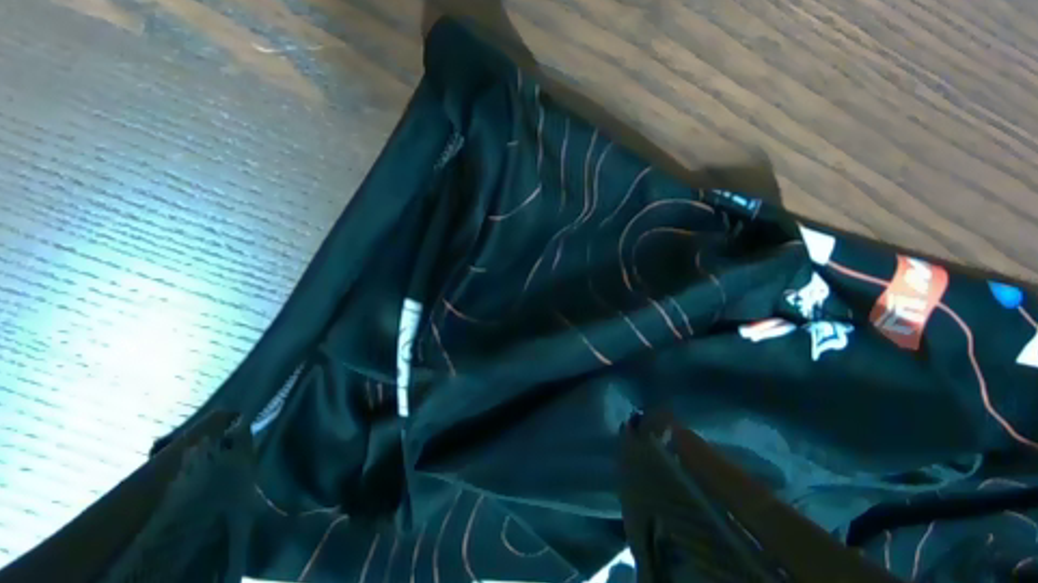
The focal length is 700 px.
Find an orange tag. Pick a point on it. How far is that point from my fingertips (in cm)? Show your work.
Where the fingertips would meet: at (431, 446), depth ≈ 9.5 cm
Orange tag: at (903, 307), depth ≈ 28.0 cm
Ahead = object depth - fingertip depth = 28.0 - 9.5 = 18.5 cm
Right of the fingertips ≈ 18.8 cm
Down from the fingertips ≈ 1.0 cm
Distance = √(ahead² + right² + down²) = √(18.5² + 18.8² + 1.0²) = 26.4 cm
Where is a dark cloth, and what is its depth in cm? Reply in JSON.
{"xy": [601, 292], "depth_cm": 24.2}
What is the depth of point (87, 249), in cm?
22.2
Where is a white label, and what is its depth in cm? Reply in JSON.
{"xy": [411, 318], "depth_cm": 23.2}
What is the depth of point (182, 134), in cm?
22.2
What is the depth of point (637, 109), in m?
0.251
